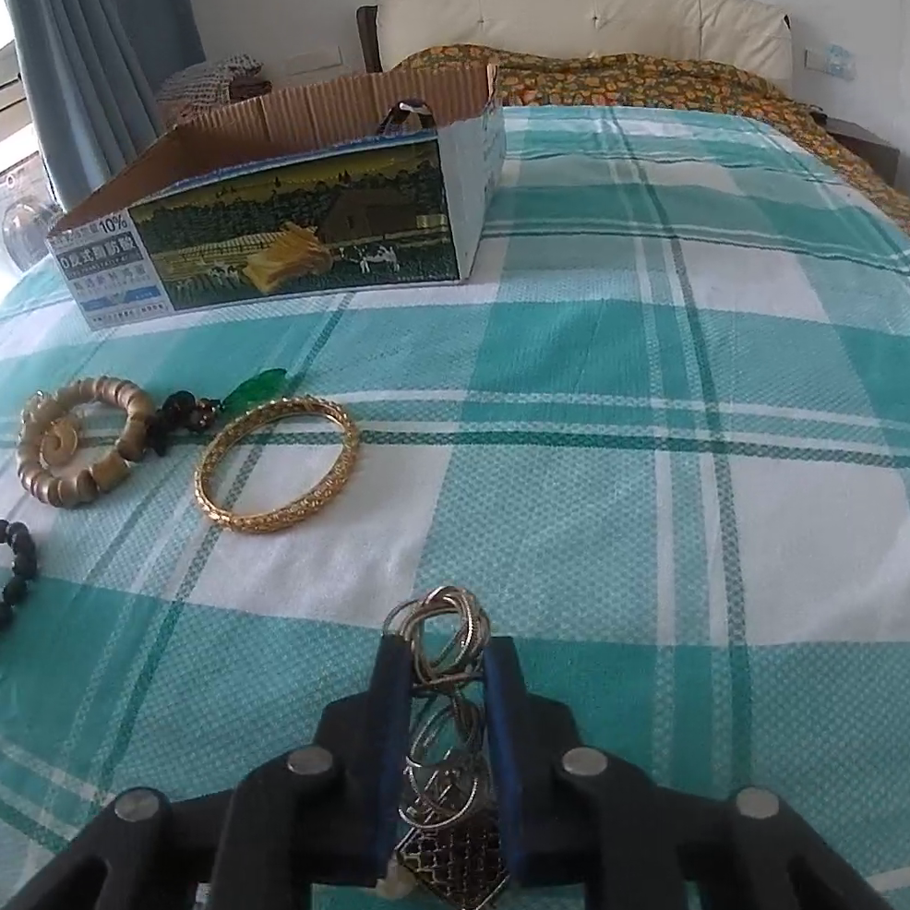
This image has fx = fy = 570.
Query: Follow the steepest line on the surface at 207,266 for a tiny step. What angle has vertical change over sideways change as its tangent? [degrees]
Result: 88 deg
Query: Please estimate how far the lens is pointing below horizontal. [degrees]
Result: 46 deg
